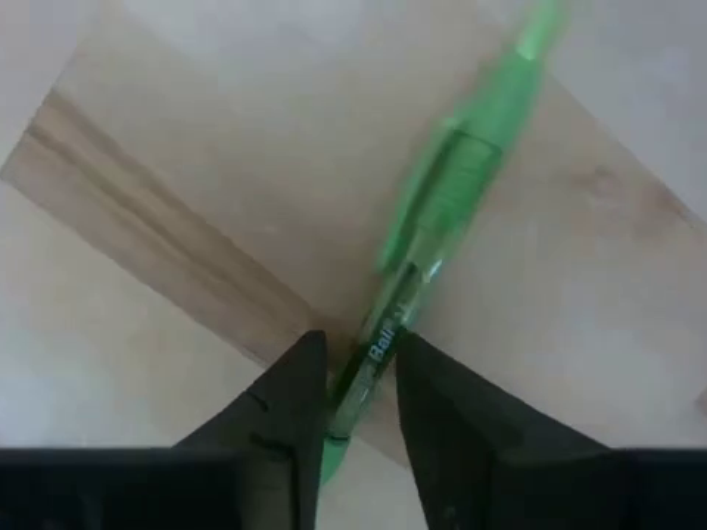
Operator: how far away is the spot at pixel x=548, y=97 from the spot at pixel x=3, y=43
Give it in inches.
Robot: 4.0
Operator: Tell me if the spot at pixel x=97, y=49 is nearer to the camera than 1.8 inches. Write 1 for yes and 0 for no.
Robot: 0
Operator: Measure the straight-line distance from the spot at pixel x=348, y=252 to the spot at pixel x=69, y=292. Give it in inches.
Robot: 2.2
